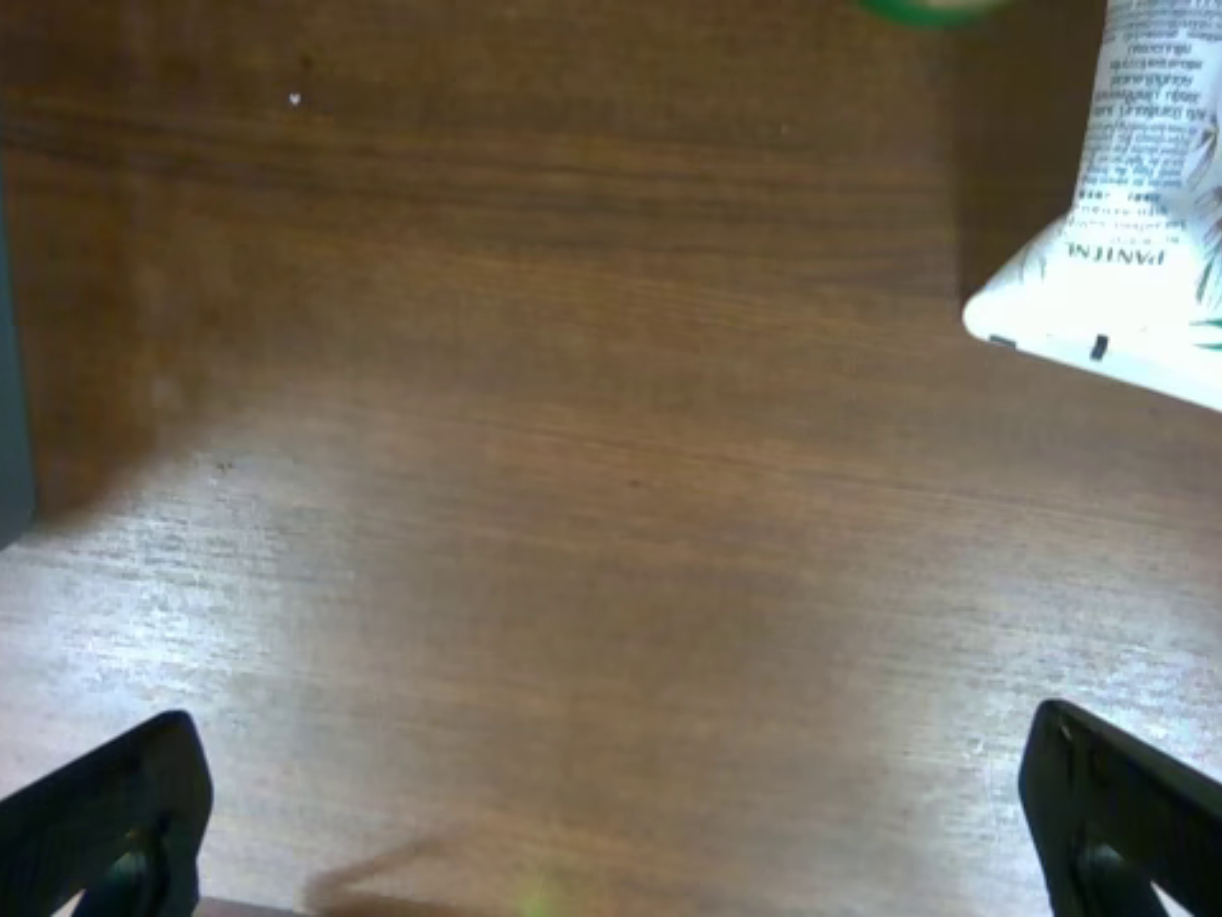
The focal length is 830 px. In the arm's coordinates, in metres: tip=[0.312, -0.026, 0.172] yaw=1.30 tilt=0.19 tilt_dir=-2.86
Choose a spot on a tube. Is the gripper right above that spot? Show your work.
Tube: pixel (1123, 294)
Spot straight below the gripper: (674, 400)
Gap right in the image ~ 0.112 m
Gap up in the image ~ 0.041 m
Image right, in the arm's axes = (cos(yaw), sin(yaw)) = (cos(1.30), sin(1.30)) = (0.267, 0.964)
Image up, in the arm's axes = (-sin(yaw), cos(yaw)) = (-0.964, 0.267)
Move = gap right * image right + gap up * image up = 0.112 * (0.267, 0.964) + 0.041 * (-0.964, 0.267) = (-0.010, 0.119) m
New position = tip + move = (0.312, -0.026) + (-0.010, 0.119) = (0.302, 0.093) m
Distance to move = sqrt((-0.010)**2 + 0.119**2) = 0.119 m
Lined up (within 0.02 m)? 0.119 >= 0.02, so no
